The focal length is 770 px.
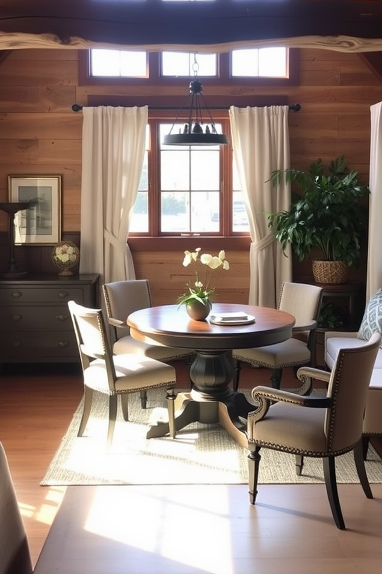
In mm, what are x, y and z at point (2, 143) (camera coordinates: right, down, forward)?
(-1679, -1282, 6771)

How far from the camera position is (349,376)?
3566 mm

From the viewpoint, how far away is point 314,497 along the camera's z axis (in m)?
2.22

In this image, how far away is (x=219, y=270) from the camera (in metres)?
7.01

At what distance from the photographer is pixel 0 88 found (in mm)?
6689

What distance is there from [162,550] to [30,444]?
3.15 meters

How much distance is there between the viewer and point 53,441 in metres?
4.89

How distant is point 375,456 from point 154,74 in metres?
3.84

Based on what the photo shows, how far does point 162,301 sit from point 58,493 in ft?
10.3

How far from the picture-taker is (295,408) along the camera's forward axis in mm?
3954

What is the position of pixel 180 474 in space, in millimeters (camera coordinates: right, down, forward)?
(-60, 1035, 4306)

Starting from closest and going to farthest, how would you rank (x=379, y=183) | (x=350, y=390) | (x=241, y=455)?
(x=350, y=390) → (x=241, y=455) → (x=379, y=183)

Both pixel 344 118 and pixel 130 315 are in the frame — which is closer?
pixel 130 315

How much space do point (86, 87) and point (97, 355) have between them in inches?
119

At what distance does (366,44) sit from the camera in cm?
426

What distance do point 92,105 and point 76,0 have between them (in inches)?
101

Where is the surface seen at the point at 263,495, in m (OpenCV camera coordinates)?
(0.20, 0.58, 2.17)

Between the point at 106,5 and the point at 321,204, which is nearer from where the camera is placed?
the point at 106,5

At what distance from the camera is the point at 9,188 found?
22.4 ft

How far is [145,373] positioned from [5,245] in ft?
8.88

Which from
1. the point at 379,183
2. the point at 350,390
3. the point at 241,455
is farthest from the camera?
the point at 379,183

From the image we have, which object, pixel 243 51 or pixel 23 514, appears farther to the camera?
pixel 243 51

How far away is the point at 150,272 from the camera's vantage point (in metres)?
7.00
